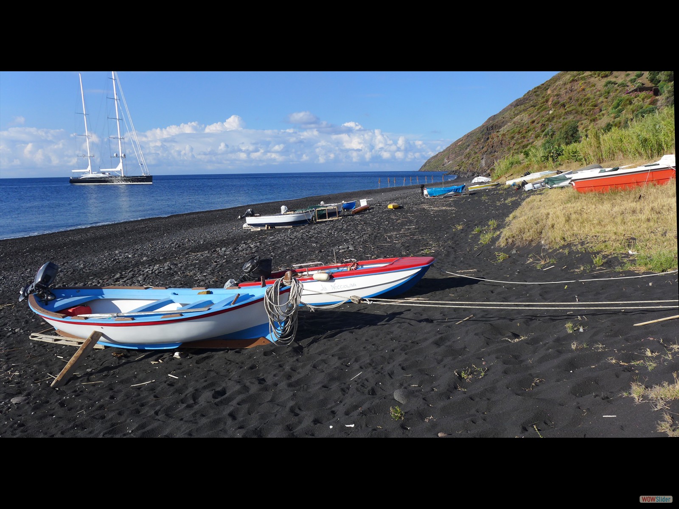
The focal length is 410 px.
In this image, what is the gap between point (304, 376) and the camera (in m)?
5.96

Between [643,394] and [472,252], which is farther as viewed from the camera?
[472,252]

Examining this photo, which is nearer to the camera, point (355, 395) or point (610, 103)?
point (355, 395)

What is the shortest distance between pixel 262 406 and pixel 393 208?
2185cm

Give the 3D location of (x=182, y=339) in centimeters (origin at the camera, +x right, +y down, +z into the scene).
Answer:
(-275, 148, 718)

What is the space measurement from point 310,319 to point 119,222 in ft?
95.9

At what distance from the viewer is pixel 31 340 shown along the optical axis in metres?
8.67

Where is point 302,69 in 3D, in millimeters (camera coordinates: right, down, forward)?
(-196, -988, 2184)

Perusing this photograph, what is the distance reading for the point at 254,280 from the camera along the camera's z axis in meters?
9.08

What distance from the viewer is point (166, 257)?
16.5 meters

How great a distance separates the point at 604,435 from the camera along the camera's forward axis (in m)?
3.45

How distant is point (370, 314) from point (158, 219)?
29.1 metres

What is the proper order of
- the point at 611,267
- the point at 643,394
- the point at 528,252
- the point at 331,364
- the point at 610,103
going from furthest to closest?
1. the point at 610,103
2. the point at 528,252
3. the point at 611,267
4. the point at 331,364
5. the point at 643,394

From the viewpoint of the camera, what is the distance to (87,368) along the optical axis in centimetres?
718

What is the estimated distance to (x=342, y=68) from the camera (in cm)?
217

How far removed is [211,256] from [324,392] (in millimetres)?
11415

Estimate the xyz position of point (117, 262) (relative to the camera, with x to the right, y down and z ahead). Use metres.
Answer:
(-8.88, 0.33, 16.41)

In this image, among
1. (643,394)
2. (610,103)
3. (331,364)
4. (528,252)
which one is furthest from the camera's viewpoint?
(610,103)

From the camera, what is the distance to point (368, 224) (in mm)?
20922

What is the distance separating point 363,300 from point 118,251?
15314 millimetres

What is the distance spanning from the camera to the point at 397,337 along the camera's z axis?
687 cm

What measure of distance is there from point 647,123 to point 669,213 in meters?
10.9

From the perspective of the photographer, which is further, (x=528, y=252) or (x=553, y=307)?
(x=528, y=252)
